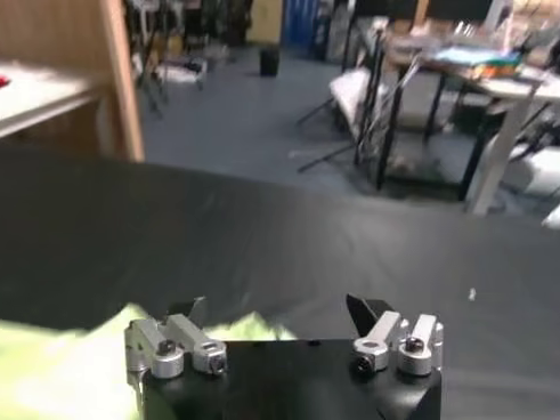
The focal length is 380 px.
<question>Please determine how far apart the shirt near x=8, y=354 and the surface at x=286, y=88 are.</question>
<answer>about 4.473 metres</answer>
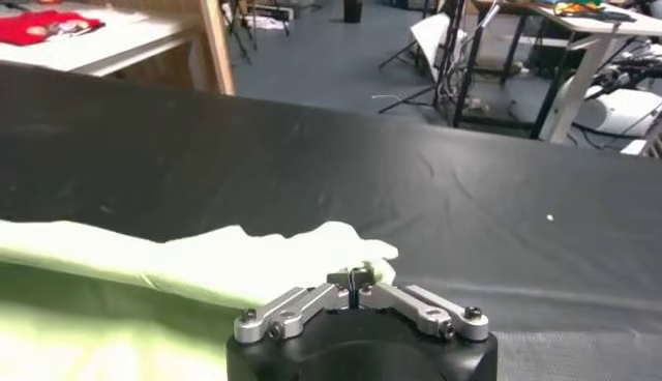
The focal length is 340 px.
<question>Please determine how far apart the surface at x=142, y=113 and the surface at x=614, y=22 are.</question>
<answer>about 1.425 metres</answer>
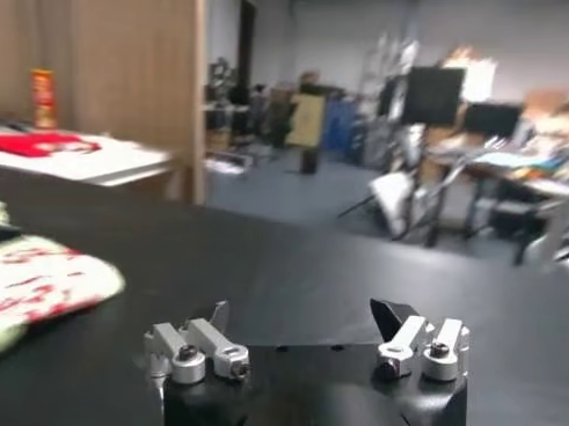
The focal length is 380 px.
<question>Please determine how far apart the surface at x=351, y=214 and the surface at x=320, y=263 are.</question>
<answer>about 3.192 metres</answer>
